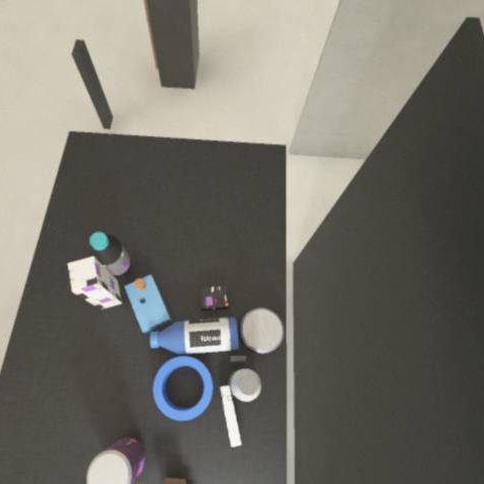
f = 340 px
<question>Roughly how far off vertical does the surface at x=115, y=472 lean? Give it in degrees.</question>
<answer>90</answer>
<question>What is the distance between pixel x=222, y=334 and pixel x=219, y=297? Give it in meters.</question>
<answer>0.085</answer>
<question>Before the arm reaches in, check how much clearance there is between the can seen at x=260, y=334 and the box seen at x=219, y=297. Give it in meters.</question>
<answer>0.036</answer>
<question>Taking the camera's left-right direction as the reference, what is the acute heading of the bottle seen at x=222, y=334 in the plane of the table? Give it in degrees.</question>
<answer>6</answer>
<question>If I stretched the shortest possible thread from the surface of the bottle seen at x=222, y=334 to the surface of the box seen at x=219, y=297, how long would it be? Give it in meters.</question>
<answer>0.024</answer>
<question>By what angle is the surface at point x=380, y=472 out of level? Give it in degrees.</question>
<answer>90</answer>
